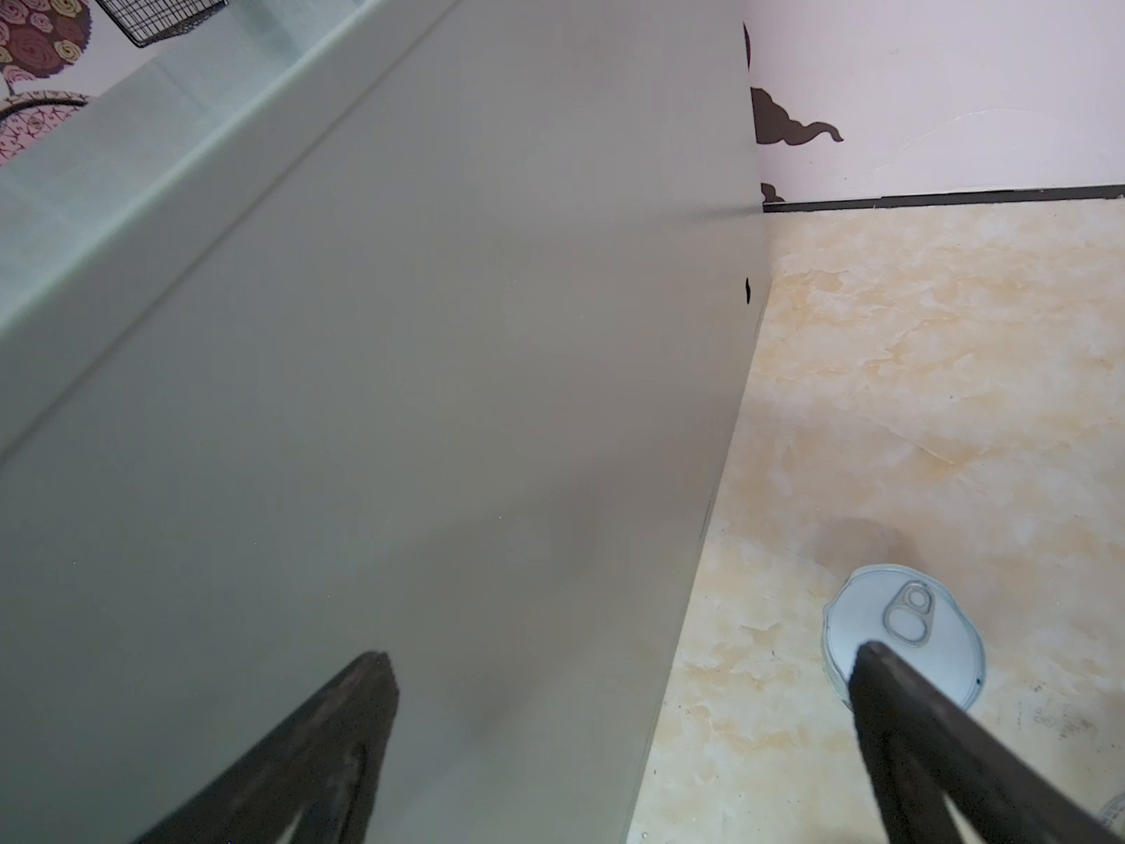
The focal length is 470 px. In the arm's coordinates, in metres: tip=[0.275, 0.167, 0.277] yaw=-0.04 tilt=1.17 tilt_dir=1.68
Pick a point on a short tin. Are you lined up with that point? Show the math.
Short tin: pixel (907, 628)
Where the gripper would land if lowered straight down: (759, 760)
Error right in the picture ≈ 0.092 m
Error up in the picture ≈ 0.048 m
Picture right, in the arm's axes = (cos(yaw), sin(yaw)) = (cos(-0.04), sin(-0.04)) = (0.999, -0.040)
Picture up, in the arm's axes = (-sin(yaw), cos(yaw)) = (0.040, 0.999)
Move = error right × picture right + error up × picture up = 0.092 × (0.999, -0.040) + 0.048 × (0.040, 0.999) = (0.094, 0.044) m
Goal = tip + move = (0.275, 0.167) + (0.094, 0.044) = (0.369, 0.211) m
Distance to move = √(0.094² + 0.044²) = 0.104 m
Lined up (within 0.02 m)? 0.104 ≥ 0.02, so no
